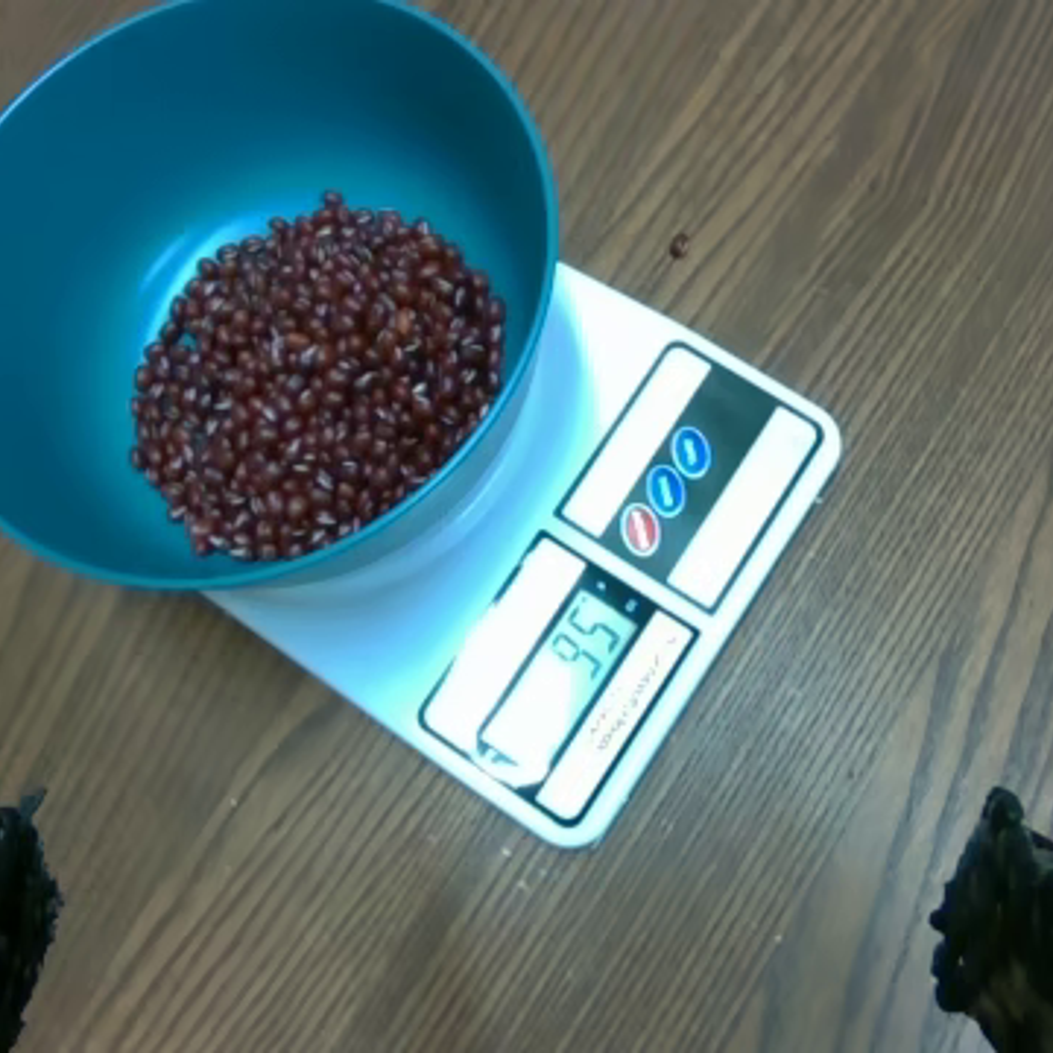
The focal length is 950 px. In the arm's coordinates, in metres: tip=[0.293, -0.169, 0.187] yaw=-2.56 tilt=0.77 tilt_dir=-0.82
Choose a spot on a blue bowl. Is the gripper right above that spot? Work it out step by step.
Blue bowl: at (235, 106)
Going straight down, the gripper lands at: (618, 842)
Error right in the image ≈ -0.105 m
Error up in the image ≈ 0.208 m
Image right, in the arm's axes = (cos(yaw), sin(yaw)) = (cos(-2.56), sin(-2.56)) = (-0.836, -0.549)
Image up, in the arm's axes = (-sin(yaw), cos(yaw)) = (0.549, -0.836)
Move = error right × image right + error up × image up = -0.105 × (-0.836, -0.549) + 0.208 × (0.549, -0.836) = (0.202, -0.116) m
New position = tip + move = (0.293, -0.169) + (0.202, -0.116) = (0.495, -0.285) m
Distance to move = √(0.202² + (-0.116)²) = 0.233 m
Lined up (within 0.02 m)? 0.233 ≥ 0.02, so no
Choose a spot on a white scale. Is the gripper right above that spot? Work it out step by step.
White scale: at (522, 639)
Going straight down, the gripper lands at: (618, 842)
Error right in the image ≈ -0.026 m
Error up in the image ≈ 0.057 m
Image right, in the arm's axes = (cos(yaw), sin(yaw)) = (cos(-2.56), sin(-2.56)) = (-0.836, -0.549)
Image up, in the arm's axes = (-sin(yaw), cos(yaw)) = (0.549, -0.836)
Move = error right × image right + error up × image up = -0.026 × (-0.836, -0.549) + 0.057 × (0.549, -0.836) = (0.053, -0.033) m
New position = tip + move = (0.293, -0.169) + (0.053, -0.033) = (0.346, -0.202) m
Distance to move = √(0.053² + (-0.033)²) = 0.062 m
Lined up (within 0.02 m)? 0.062 ≥ 0.02, so no
